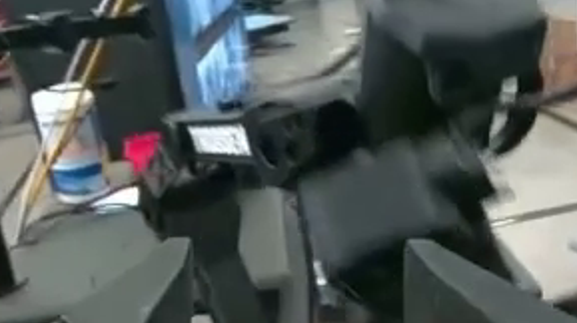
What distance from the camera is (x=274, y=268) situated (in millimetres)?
892

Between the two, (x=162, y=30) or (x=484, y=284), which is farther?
(x=162, y=30)

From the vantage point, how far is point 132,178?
1188 mm

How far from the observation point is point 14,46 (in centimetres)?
83.4

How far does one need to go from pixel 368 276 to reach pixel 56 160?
94.8cm

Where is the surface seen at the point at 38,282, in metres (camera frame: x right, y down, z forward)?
(-0.361, 0.174, 0.907)

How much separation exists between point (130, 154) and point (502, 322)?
3.807 feet

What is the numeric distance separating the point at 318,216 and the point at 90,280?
74.4cm

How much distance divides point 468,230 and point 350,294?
45 millimetres

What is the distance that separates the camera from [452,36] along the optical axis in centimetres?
24.2

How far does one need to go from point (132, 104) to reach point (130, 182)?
14.3 cm

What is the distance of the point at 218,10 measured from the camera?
998 millimetres

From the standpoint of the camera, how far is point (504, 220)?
9.716ft

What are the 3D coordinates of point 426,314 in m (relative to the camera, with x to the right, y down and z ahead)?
(0.020, 0.022, 0.097)

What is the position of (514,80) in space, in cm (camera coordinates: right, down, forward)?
(8.6, -3.1, 25.6)

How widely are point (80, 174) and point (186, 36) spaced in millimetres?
456

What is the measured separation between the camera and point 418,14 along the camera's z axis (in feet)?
0.823

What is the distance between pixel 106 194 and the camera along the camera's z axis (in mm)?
1145

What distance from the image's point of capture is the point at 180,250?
0.329 ft
